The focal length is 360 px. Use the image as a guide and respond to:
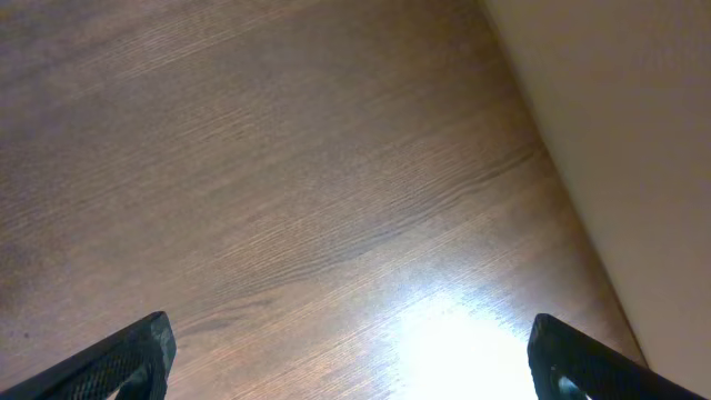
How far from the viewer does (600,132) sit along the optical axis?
1.209 feet

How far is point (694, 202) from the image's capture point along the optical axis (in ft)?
1.03

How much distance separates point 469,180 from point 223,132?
0.924ft

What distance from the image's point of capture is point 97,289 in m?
0.36

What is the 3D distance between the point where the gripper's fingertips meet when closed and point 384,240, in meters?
0.31

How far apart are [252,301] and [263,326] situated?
0.03m

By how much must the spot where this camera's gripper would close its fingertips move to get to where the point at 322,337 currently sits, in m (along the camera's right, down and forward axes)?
(-0.032, 0.115, 0.295)

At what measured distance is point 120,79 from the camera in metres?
0.37

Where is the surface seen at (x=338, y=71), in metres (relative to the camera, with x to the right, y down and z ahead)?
(-0.016, -0.143, 0.405)

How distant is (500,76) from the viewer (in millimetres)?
436

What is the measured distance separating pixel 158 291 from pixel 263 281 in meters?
0.11

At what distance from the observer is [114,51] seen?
36.9 cm

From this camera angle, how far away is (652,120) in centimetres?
31.6

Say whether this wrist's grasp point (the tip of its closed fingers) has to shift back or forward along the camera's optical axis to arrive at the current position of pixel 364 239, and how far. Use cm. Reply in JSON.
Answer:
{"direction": "forward", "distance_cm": 30.7}

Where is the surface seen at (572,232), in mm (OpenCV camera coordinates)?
(273, 42, 443)

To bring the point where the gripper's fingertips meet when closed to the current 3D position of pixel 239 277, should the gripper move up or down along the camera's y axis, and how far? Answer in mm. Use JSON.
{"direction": "down", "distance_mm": 48}

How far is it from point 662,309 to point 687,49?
277 mm

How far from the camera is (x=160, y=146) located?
0.37m

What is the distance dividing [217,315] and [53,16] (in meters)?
0.34

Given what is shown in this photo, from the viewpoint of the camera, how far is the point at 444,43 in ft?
1.40

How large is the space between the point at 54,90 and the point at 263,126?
0.21m

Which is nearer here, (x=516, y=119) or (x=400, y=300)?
(x=400, y=300)

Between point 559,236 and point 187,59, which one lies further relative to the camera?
point 559,236

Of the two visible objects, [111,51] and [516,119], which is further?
[516,119]

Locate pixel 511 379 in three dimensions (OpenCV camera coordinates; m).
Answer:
(0.188, 0.213, 0.423)
